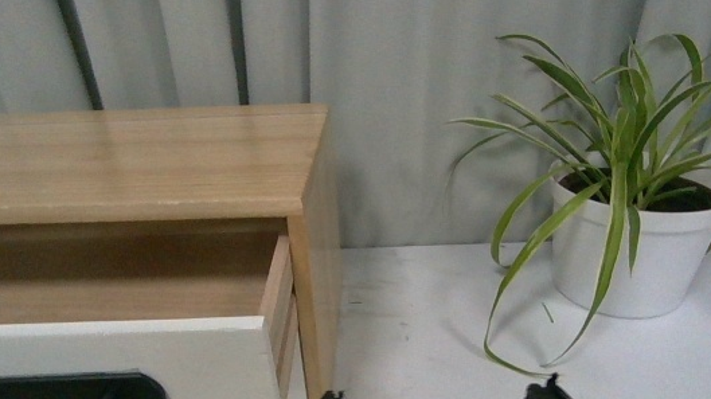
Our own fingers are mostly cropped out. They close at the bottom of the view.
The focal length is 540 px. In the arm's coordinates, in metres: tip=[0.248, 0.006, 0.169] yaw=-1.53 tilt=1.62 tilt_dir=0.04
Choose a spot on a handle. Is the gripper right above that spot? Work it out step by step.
Handle: at (120, 395)
Going straight down, the gripper lands: below the picture
Gap right in the picture: about -0.124 m
Gap up in the picture: about 0.115 m
Picture right, in the arm's axes = (cos(yaw), sin(yaw)) = (cos(-1.53), sin(-1.53)) = (0.041, -0.999)
Picture up, in the arm's axes = (-sin(yaw), cos(yaw)) = (0.999, 0.041)
Move = gap right * picture right + gap up * picture up = -0.124 * (0.041, -0.999) + 0.115 * (0.999, 0.041) = (0.110, 0.129) m
Target = tip + move = (0.248, 0.006) + (0.110, 0.129) = (0.358, 0.135) m
Distance to move = sqrt(0.110^2 + 0.129^2) = 0.170 m
Lined up (within 0.02 m)? 0.170 >= 0.02, so no
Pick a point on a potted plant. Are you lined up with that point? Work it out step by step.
Potted plant: at (620, 237)
Going straight down, the gripper lands: below the picture
Gap right in the picture: about 0.211 m
Gap up in the picture: about 0.352 m
Picture right, in the arm's axes = (cos(yaw), sin(yaw)) = (cos(-1.53), sin(-1.53)) = (0.041, -0.999)
Picture up, in the arm's axes = (-sin(yaw), cos(yaw)) = (0.999, 0.041)
Move = gap right * picture right + gap up * picture up = 0.211 * (0.041, -0.999) + 0.352 * (0.999, 0.041) = (0.360, -0.196) m
Target = tip + move = (0.248, 0.006) + (0.360, -0.196) = (0.608, -0.190) m
Distance to move = sqrt(0.360^2 + (-0.196)^2) = 0.410 m
Lined up (within 0.02 m)? 0.410 >= 0.02, so no
